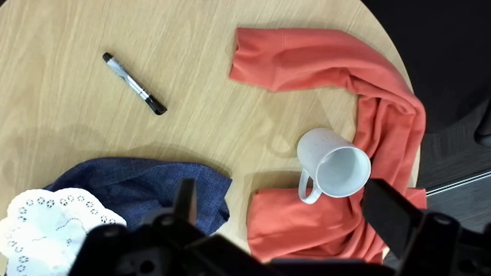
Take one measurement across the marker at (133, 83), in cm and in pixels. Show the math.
Real span ≈ 13.9 cm
Edge pixels: (104, 54), (163, 113)
Span in pixels = √((163 − 104)² + (113 − 54)²) = 83 px
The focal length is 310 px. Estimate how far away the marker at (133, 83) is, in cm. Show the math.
Distance = focal length × real span / span in pixels = 310 × 13.9 / 83 = 51.9 cm
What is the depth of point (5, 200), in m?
0.629
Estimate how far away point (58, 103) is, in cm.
56.6
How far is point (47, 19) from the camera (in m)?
0.519
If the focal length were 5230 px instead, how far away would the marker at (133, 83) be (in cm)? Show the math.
Distance = focal length × real span / span in pixels = 5230 × 13.9 / 83 = 875.9 cm
